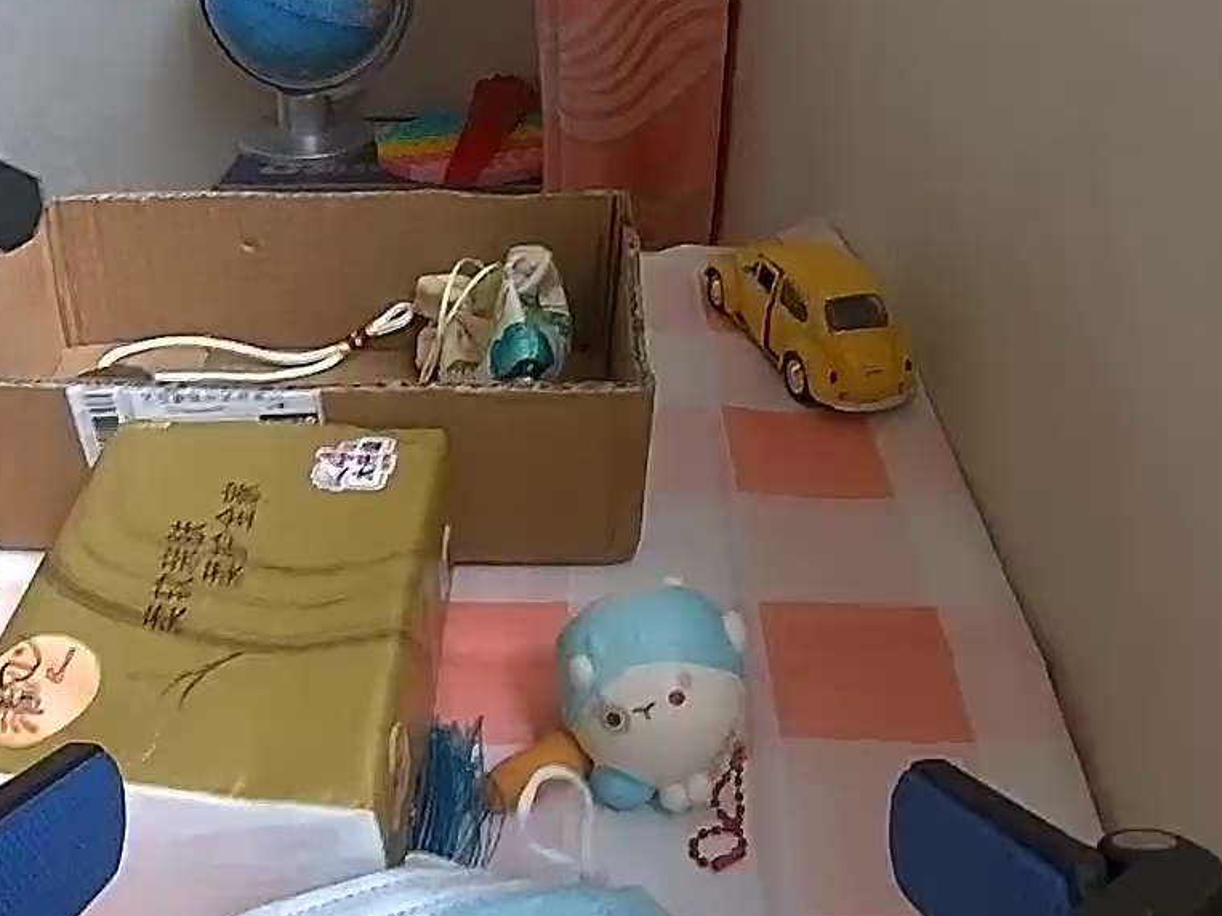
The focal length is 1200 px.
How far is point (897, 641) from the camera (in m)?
0.33
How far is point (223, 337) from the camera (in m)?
0.46
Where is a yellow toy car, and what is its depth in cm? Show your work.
Position in the image: (819, 327)
Endpoints: (770, 364), (870, 269)
Apparent span = √((870 - 770)² + (364 - 269)²) = 138 px
True span ≈ 5.4 cm
Distance from the camera = focal length · true span / apparent span = 1200 · 5.4 / 138 = 47.0 cm
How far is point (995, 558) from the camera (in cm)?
36.5
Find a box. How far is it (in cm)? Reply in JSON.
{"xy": [298, 415], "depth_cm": 32.8}
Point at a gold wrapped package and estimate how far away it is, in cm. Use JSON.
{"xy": [218, 623], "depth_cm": 25.3}
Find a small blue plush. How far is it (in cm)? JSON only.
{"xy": [659, 695], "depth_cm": 26.9}
